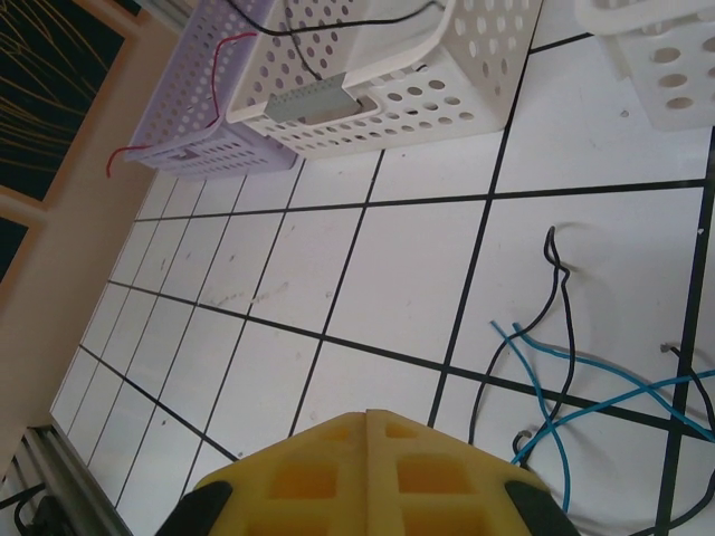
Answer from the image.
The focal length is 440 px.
> Figure out whether point (690, 128) or point (692, 442) is nearer the camera.
Closer: point (692, 442)
> Can you tell how far point (152, 463) is from the camera?
Roughly 387 millimetres.
> Depth estimate for point (130, 194), please.
Depth: 743 millimetres.
> I need to know: is point (570, 449) over 400 millimetres from the camera? Reply YES or NO.
NO
> What depth would a depth sensor at the camera report for point (334, 296)?
308 millimetres.
> Give me the depth of point (524, 160).
Approximately 244 millimetres.
> Distance from point (690, 128) to point (152, 463)?
446 millimetres or so.
